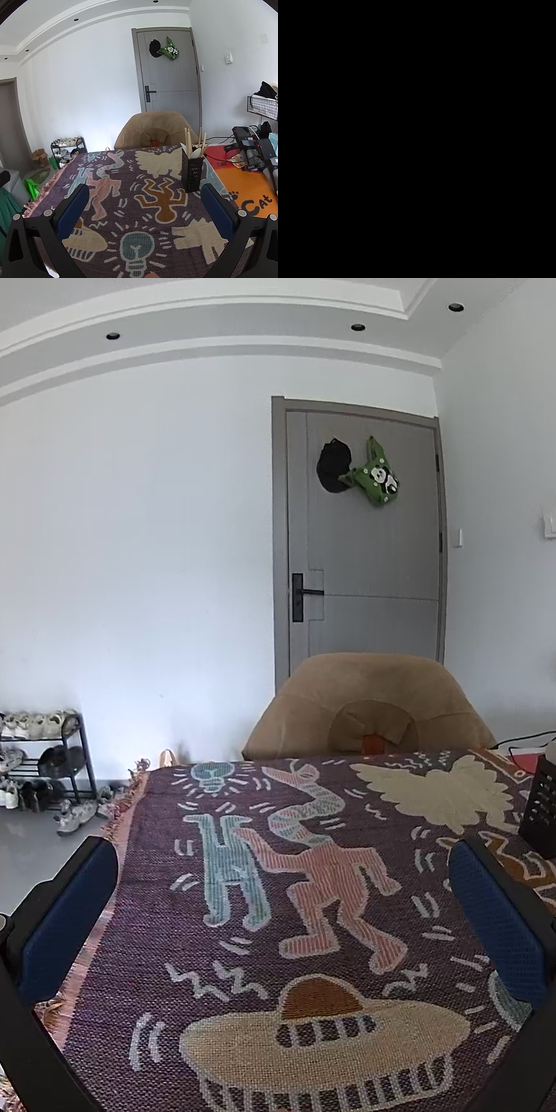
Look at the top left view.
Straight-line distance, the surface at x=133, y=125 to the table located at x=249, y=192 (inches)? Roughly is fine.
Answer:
Around 31 in, point to point.
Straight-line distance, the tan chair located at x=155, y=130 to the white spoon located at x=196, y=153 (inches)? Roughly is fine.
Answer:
Around 22 in, point to point.
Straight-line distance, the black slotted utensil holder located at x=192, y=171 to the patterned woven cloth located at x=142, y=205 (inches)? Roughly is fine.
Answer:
Around 7 in, point to point.
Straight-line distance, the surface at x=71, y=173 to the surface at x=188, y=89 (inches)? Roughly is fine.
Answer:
Around 69 in, point to point.
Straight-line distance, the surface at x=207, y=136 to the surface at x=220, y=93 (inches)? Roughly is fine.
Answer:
Around 27 in, point to point.
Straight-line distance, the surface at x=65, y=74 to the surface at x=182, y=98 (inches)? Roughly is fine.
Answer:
Around 74 in, point to point.
